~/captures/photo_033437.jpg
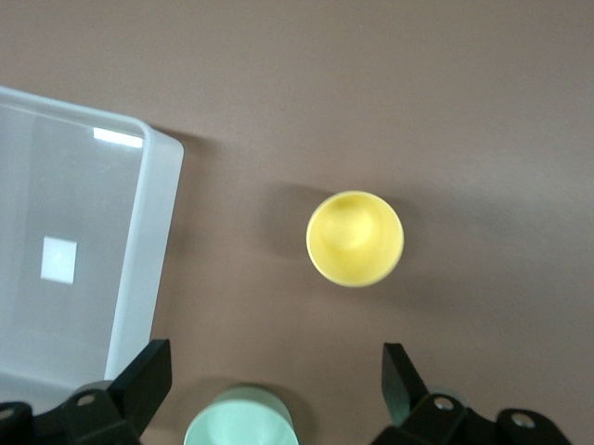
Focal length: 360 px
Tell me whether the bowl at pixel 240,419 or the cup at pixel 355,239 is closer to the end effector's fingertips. Pretty sure it's the cup.
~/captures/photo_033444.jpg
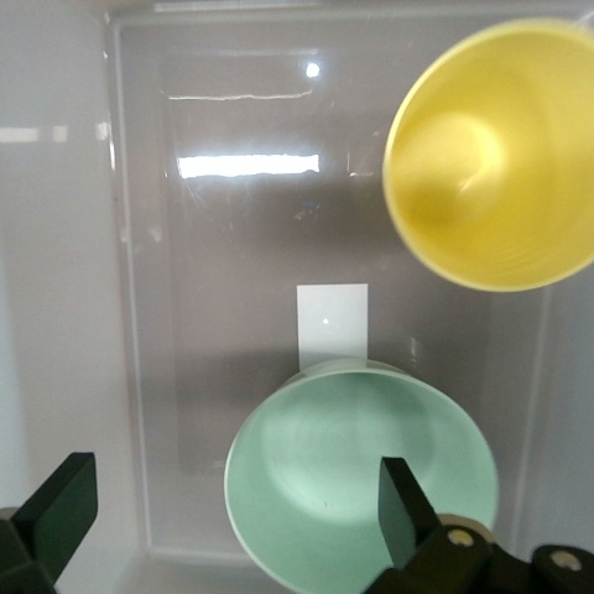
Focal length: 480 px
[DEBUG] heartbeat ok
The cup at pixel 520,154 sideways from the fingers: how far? Close to 11.6 cm to the right.
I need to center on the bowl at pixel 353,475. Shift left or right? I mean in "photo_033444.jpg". The bowl at pixel 353,475? right.
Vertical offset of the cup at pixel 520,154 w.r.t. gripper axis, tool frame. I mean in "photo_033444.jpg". Nudge it 12.1 cm up.
